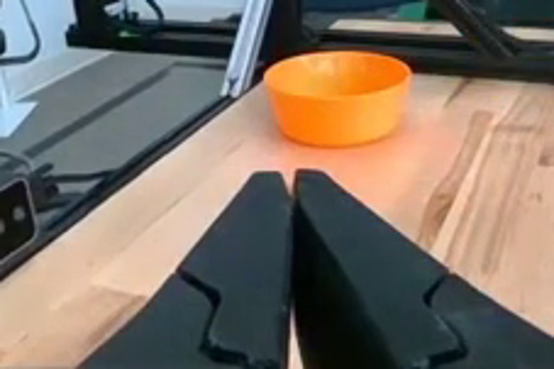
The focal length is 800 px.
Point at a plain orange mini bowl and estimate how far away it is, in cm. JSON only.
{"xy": [320, 106], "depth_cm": 61.5}
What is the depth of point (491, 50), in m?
0.746
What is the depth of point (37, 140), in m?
2.827
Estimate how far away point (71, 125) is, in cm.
294.0
